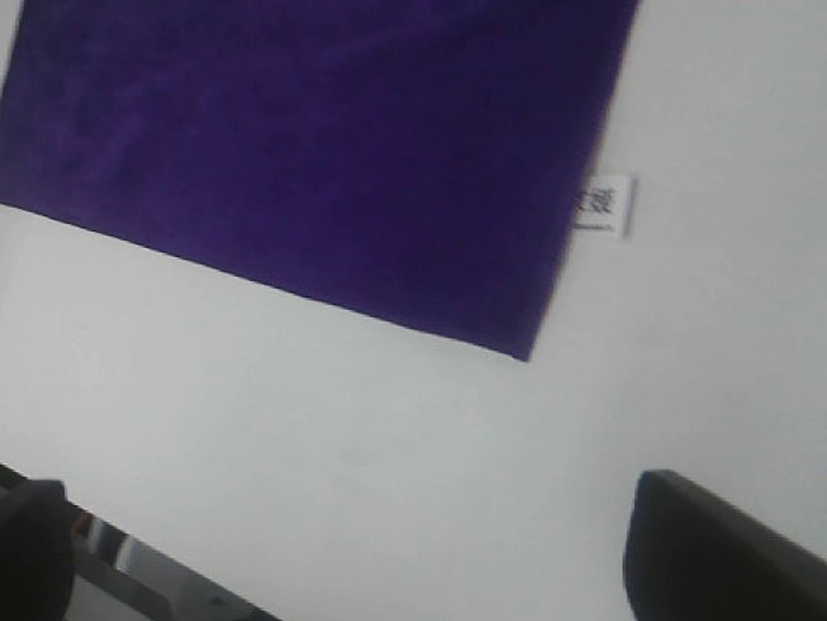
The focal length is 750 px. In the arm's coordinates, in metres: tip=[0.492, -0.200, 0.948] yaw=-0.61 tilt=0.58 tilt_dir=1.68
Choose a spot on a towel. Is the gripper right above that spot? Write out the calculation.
Towel: at (316, 151)
Going straight down, the gripper lands at: (529, 443)
Offset right in the picture: about -0.091 m
Offset up in the picture: about 0.127 m
Picture right, in the arm's axes = (cos(yaw), sin(yaw)) = (cos(-0.61), sin(-0.61)) = (0.820, -0.573)
Picture up, in the arm's axes = (-sin(yaw), cos(yaw)) = (0.573, 0.820)
Move = offset right * picture right + offset up * picture up = -0.091 * (0.820, -0.573) + 0.127 * (0.573, 0.820) = (-0.002, 0.156) m
Goal = tip + move = (0.492, -0.200) + (-0.002, 0.156) = (0.490, -0.044) m
Length of the move = sqrt((-0.002)^2 + 0.156^2) = 0.156 m
Lined up (within 0.02 m)? 0.156 >= 0.02, so no
